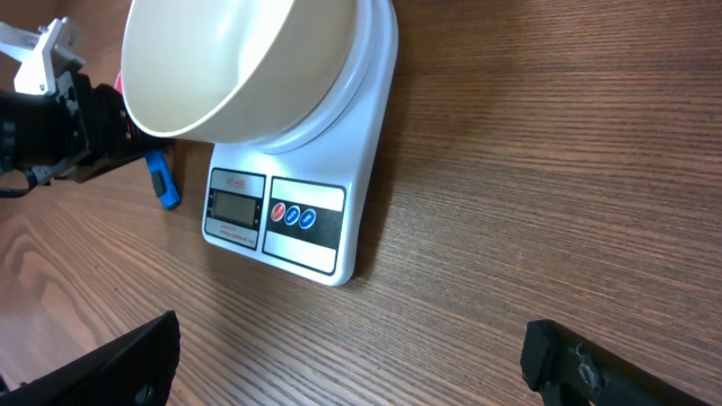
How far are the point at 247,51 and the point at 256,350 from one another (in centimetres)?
22.3

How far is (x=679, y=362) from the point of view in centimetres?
14.3

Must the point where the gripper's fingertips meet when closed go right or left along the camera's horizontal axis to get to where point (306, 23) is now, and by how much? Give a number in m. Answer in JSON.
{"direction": "left", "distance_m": 0.022}

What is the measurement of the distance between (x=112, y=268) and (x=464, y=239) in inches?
16.15

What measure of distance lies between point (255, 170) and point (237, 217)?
39 mm

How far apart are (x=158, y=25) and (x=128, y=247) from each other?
0.858 ft

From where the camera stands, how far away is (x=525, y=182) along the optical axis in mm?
186

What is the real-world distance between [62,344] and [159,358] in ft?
1.72

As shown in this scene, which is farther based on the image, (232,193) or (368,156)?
(232,193)

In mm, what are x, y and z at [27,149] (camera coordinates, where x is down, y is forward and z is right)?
(-38, 261, -238)

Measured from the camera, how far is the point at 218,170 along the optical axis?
11.63 inches

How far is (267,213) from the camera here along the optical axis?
26.0 cm

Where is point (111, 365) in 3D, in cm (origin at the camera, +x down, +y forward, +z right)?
(3.1, 6.9, -4.7)

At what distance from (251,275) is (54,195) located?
486mm

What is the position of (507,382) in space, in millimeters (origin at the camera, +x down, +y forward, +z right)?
(87, 175, 72)

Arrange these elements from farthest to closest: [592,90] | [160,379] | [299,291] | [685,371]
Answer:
[299,291], [592,90], [685,371], [160,379]

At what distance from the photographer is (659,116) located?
159 millimetres

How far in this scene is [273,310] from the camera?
268 mm

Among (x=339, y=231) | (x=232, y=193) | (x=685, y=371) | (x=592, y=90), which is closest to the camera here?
(x=685, y=371)

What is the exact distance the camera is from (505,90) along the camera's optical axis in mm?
199

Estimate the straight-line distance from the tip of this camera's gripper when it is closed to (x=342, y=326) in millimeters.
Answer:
144

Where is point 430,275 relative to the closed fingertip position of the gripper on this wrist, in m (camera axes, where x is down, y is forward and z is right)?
(0.006, 0.111, 0.041)

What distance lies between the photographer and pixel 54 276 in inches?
20.25

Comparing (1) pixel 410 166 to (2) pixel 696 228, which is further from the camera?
(1) pixel 410 166

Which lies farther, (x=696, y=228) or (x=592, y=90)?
(x=592, y=90)

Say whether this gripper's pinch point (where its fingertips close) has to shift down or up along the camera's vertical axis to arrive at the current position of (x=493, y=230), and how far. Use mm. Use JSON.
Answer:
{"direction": "up", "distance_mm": 20}

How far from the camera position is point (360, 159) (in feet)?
0.72
